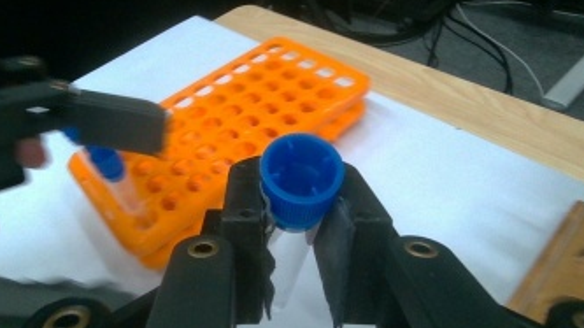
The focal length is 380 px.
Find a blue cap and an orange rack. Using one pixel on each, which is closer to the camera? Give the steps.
Blue cap: pixel (302, 169), depth ≈ 8.7 cm
Orange rack: pixel (281, 92), depth ≈ 33.2 cm
Compare the depths: 8.7 < 33.2
Closer: blue cap
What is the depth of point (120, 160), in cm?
21.4
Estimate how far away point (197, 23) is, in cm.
54.7
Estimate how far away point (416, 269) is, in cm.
6.3
